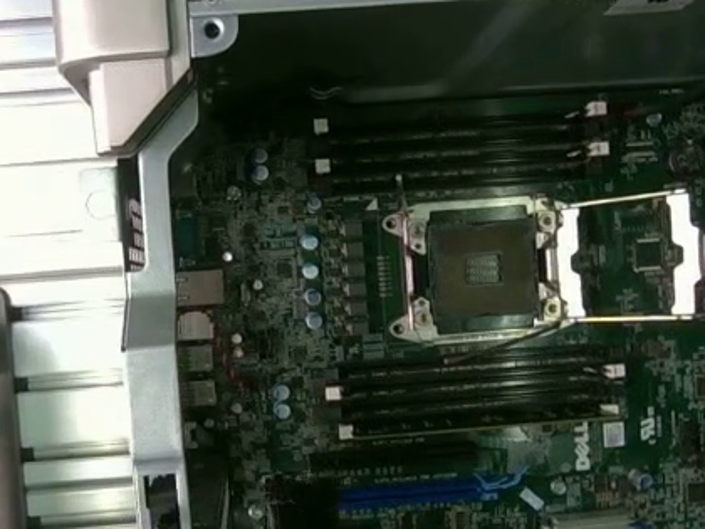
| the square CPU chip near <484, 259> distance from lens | 35 cm |
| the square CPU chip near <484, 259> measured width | 6 cm |
